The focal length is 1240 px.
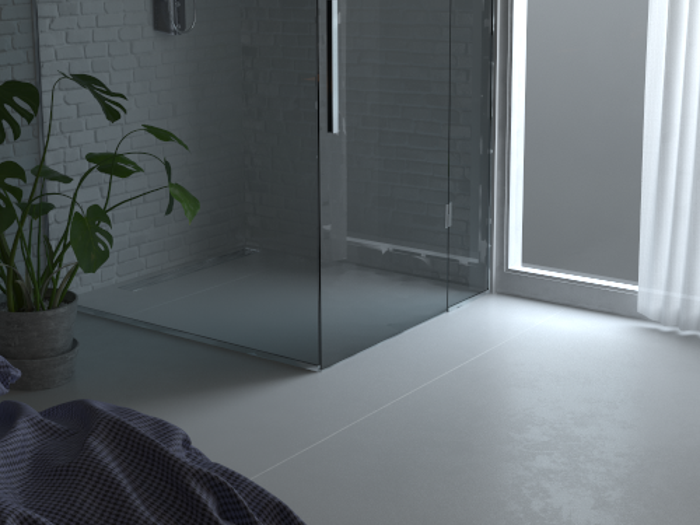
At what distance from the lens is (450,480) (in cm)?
347

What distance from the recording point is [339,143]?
4.19m

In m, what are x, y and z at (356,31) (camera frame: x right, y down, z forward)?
(0.02, -0.79, 4.17)

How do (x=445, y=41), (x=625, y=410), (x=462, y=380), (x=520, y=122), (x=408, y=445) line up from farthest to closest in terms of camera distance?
(x=520, y=122)
(x=445, y=41)
(x=462, y=380)
(x=625, y=410)
(x=408, y=445)

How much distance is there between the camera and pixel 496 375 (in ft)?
14.0

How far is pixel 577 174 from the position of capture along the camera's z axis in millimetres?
4961

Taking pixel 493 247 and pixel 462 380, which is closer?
pixel 462 380

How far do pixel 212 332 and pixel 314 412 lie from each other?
769 mm

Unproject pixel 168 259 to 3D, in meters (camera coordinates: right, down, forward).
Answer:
(-0.68, -0.01, 4.63)

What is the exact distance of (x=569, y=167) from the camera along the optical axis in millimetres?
4971

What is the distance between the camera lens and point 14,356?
4090 mm

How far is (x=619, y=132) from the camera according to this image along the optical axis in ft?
15.8

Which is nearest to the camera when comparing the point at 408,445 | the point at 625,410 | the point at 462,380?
the point at 408,445

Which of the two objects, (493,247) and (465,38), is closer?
(465,38)

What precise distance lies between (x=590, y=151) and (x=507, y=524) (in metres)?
2.09

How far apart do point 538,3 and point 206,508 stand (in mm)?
3308

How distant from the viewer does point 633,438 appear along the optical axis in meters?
3.75

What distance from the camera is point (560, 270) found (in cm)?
510

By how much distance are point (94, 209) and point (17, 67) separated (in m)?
1.16

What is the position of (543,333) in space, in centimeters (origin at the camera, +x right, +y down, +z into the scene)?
(72, 26, 470)

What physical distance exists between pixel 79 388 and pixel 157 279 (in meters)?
0.67

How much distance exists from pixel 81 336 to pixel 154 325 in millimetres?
278

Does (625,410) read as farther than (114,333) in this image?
No
